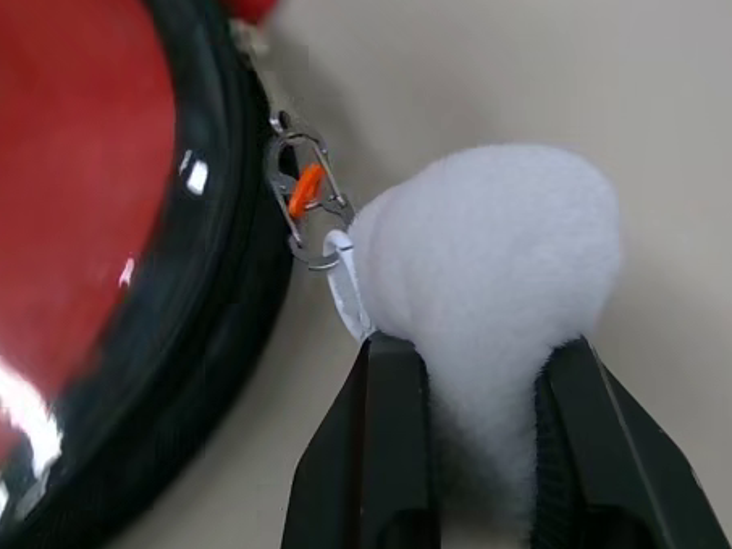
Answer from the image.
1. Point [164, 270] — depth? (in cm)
14.3cm
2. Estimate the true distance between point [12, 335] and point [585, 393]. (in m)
0.121m
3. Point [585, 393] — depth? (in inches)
2.6in
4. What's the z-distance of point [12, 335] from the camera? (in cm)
13.8cm
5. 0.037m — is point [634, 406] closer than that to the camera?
Nope
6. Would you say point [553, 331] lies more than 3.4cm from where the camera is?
Yep
